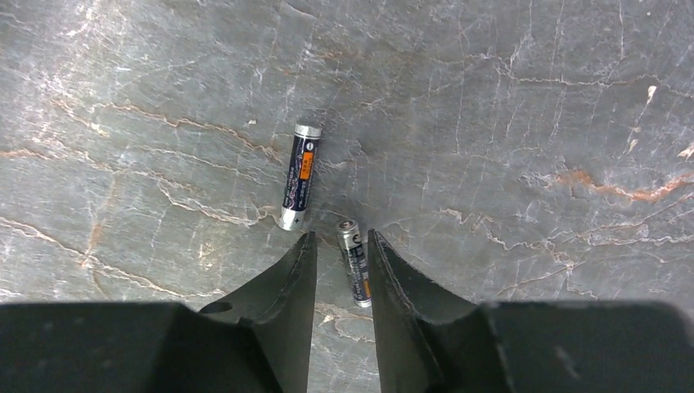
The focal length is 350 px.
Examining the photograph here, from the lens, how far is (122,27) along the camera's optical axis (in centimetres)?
11.0

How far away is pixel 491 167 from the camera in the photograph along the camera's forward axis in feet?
0.526

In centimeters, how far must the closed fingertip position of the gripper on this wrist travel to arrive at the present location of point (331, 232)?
0.7

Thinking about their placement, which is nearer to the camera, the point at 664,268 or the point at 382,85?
the point at 382,85

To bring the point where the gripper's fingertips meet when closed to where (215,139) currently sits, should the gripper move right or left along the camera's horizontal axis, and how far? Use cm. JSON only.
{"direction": "left", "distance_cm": 4.6}

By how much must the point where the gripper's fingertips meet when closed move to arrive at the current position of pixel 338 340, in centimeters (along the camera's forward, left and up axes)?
(2.9, 0.2, -5.5)

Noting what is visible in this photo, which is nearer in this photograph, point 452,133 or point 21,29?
point 21,29

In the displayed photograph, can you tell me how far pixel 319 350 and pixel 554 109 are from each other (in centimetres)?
15.9

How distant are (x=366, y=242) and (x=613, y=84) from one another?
13.3 cm

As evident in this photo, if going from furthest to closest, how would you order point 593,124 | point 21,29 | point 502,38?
point 593,124 → point 502,38 → point 21,29

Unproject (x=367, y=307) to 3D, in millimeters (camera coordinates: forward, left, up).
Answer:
(175, -11, -55)

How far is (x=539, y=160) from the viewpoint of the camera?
0.541 feet

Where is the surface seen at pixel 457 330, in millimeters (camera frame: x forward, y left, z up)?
(42, -13, -16)

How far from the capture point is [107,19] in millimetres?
109

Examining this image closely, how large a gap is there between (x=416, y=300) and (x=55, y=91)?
0.420ft

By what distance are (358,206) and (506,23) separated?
0.094 metres

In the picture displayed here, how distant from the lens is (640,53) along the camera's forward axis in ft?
0.510

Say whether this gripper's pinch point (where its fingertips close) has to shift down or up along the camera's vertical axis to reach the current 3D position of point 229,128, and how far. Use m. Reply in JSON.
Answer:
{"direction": "up", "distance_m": 0.042}

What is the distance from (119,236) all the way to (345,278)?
0.312 ft

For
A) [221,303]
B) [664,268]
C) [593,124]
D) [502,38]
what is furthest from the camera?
[664,268]

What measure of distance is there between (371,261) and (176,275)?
0.267ft

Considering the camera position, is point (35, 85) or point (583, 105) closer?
point (35, 85)

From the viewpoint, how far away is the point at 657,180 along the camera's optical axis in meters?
0.187

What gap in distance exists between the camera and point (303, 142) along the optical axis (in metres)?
0.128

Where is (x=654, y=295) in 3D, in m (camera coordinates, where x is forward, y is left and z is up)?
(0.224, -0.197, -0.063)

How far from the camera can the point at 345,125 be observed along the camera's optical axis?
138 millimetres

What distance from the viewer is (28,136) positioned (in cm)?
11.6
